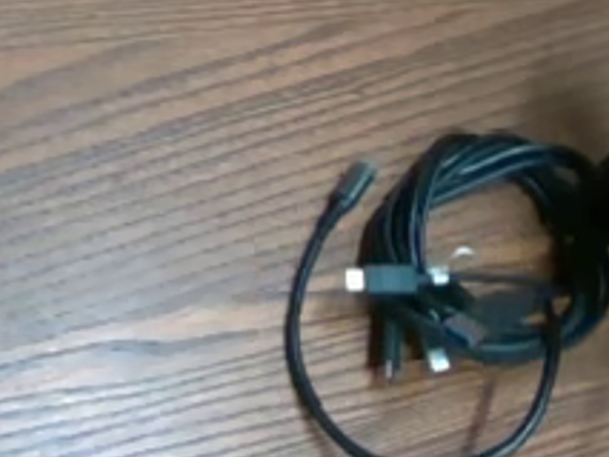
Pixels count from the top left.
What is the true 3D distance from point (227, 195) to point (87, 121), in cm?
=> About 6.4 cm, straight-line.
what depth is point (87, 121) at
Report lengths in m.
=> 0.369 m, roughly.
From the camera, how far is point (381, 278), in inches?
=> The camera is 14.6 in from point (381, 278).
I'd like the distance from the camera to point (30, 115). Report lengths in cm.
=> Point (30, 115) sits about 36.1 cm away.
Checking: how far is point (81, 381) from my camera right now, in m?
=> 0.328 m.
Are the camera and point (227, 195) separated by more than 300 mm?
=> yes
